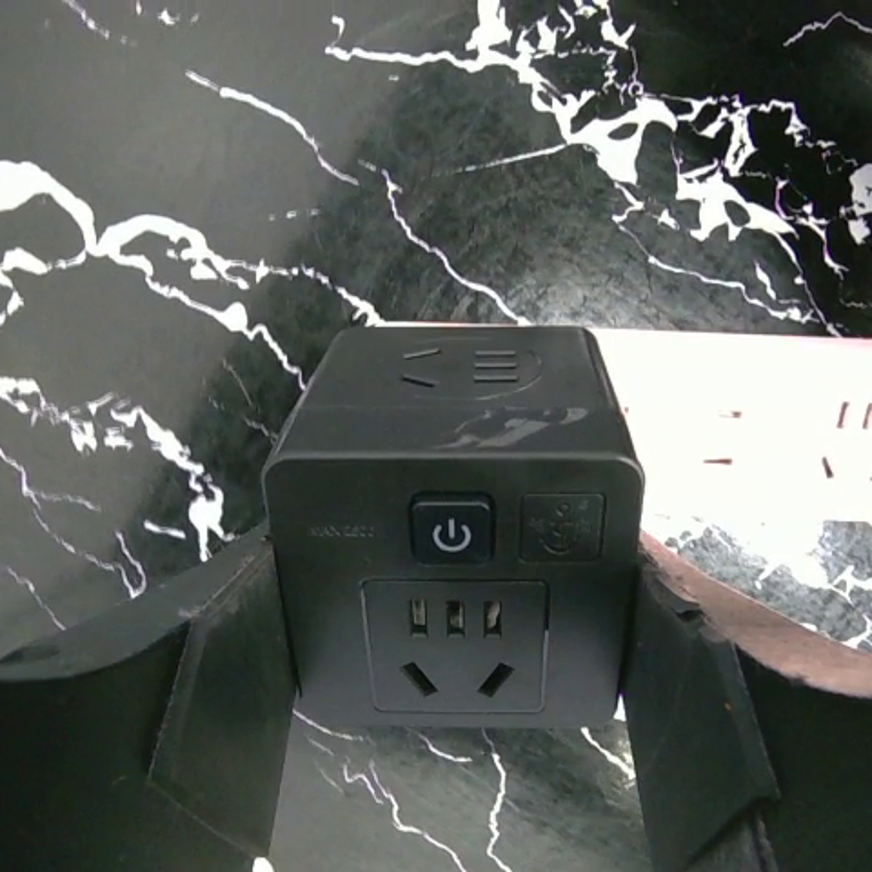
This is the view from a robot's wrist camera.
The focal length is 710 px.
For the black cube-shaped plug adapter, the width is 6.0 cm.
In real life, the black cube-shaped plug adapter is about 8.4 cm long.
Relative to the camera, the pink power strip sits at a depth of 19.0 cm.
